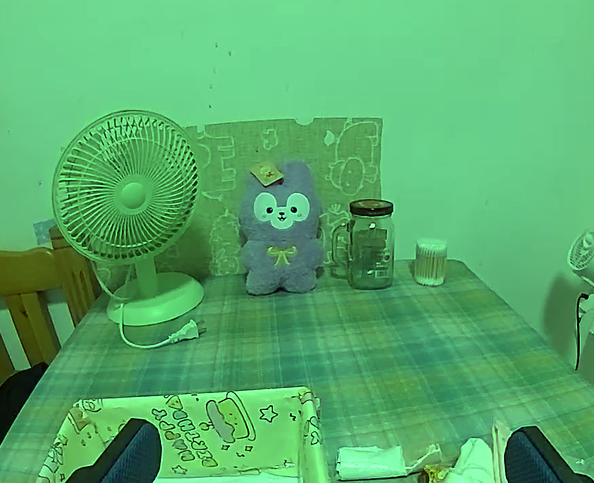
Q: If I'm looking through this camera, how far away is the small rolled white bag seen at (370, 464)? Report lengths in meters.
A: 0.315 m
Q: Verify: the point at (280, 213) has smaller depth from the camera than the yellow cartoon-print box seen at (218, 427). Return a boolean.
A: false
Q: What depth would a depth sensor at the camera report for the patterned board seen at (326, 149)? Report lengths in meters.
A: 0.738 m
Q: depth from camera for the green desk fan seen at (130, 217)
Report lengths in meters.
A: 0.526 m
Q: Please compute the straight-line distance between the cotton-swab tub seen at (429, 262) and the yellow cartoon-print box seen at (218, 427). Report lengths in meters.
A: 0.496 m
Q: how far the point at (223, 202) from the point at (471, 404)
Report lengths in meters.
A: 0.538 m
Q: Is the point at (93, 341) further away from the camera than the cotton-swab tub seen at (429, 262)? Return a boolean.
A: false
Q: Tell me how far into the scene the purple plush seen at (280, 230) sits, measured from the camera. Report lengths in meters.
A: 0.671 m
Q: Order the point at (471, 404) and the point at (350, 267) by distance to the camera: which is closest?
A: the point at (471, 404)
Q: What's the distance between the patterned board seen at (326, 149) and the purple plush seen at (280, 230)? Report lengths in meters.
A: 0.180 m
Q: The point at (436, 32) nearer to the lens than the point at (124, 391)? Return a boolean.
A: false
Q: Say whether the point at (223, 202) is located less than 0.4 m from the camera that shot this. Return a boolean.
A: false
